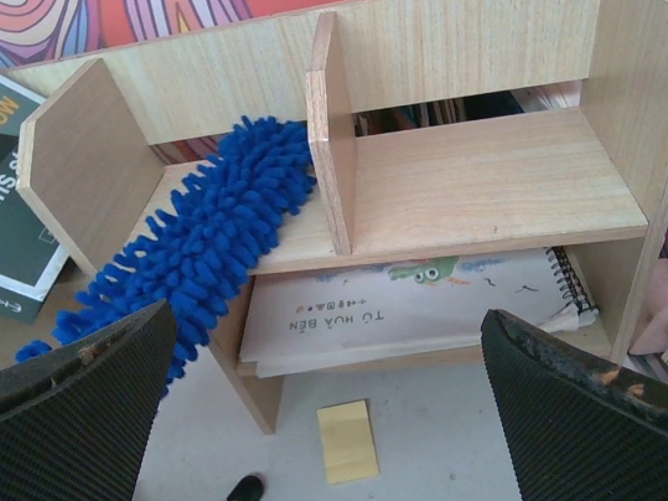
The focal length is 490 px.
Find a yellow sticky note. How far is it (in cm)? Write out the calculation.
Location: (347, 437)
Edges: (340, 405), (353, 480)
Size in pixels = √((353 − 340)² + (480 − 405)²) = 76 px
Physical size ≈ 7.5 cm
Distance from the camera = focal length × physical size ÷ size in pixels = 490 × 7.5 ÷ 76 = 48.4 cm
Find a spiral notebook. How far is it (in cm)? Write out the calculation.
Location: (336, 316)
Edges: (245, 328), (581, 283)
Size in pixels = √((581 − 245)² + (328 − 283)²) = 339 px
Physical size ≈ 29.2 cm
Distance from the camera = focal length × physical size ÷ size in pixels = 490 × 29.2 ÷ 339 = 42.2 cm
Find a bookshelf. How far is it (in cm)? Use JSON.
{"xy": [584, 179], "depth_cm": 32.9}
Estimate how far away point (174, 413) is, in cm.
56.2
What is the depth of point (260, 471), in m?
0.49
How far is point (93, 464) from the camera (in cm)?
10.0
